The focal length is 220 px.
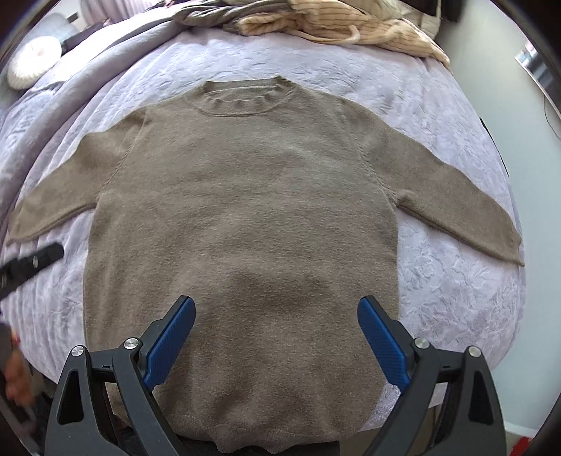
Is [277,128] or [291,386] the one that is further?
[277,128]

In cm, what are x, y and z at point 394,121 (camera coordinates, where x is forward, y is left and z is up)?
(28.5, -20.1, 19.6)

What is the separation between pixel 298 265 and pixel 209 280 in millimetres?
91

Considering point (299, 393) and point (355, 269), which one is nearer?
point (299, 393)

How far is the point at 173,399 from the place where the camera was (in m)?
0.16

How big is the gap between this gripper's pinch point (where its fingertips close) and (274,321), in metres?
0.08

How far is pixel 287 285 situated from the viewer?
0.21m

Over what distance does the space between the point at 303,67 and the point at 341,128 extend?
15.7 cm

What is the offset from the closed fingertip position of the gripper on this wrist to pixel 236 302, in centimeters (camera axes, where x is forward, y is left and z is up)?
(7.0, 3.9, -2.6)

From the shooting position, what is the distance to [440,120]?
0.29 m

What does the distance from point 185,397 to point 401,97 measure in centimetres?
57.3

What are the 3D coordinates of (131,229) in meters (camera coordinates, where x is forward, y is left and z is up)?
(0.223, 0.178, 0.010)

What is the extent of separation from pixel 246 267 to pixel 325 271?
80 millimetres

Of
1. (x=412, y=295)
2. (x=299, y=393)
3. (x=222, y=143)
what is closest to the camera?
(x=299, y=393)

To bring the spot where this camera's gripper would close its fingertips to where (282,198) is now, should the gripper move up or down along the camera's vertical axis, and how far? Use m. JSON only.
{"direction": "up", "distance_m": 0.081}

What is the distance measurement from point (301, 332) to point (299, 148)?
218 mm

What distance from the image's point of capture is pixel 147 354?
64 mm

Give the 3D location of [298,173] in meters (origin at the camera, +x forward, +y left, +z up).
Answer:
(0.250, -0.027, 0.077)

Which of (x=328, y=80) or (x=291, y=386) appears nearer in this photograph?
(x=291, y=386)

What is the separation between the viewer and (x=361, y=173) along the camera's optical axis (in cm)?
25.5

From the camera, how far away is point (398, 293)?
0.21m

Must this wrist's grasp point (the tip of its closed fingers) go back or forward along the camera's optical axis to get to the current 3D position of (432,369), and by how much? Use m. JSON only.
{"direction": "back", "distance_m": 0.077}

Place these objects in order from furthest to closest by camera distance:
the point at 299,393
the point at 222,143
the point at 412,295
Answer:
the point at 222,143 > the point at 412,295 > the point at 299,393

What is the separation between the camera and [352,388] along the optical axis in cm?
17.6

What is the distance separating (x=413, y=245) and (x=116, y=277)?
0.37 m

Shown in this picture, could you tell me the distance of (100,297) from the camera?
198 millimetres

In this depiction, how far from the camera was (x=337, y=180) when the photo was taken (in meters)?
0.25
